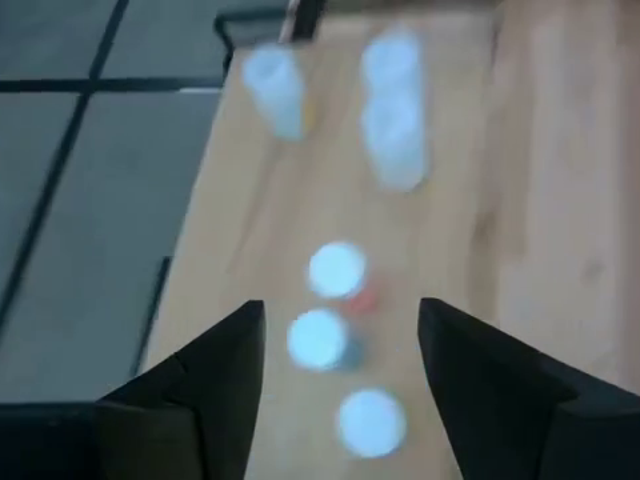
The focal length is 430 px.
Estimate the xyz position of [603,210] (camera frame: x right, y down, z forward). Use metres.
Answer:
(0.240, -0.025, 0.375)

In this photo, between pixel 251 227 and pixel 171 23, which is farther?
pixel 171 23

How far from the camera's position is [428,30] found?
0.300m

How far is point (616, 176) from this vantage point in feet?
1.251

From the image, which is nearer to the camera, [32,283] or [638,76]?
[638,76]

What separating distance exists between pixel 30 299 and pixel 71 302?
0.180 meters

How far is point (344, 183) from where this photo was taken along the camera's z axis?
279 millimetres

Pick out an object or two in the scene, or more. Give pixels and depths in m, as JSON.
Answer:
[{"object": "tiny bottles", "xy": [316, 339], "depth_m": 0.190}]

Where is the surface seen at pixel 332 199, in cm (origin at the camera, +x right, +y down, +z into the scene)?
(0.8, -2.6, 27.7)

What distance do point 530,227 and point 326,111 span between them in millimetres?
214

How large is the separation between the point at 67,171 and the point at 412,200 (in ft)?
5.587

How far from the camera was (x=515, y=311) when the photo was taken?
36.7 centimetres

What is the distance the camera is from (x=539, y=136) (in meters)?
0.410

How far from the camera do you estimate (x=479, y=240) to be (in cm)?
39.3

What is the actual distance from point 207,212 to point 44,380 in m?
1.415

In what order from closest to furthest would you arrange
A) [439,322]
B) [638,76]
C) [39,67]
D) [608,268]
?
[439,322] < [608,268] < [638,76] < [39,67]

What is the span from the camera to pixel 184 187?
1448 millimetres

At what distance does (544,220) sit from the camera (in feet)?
1.261
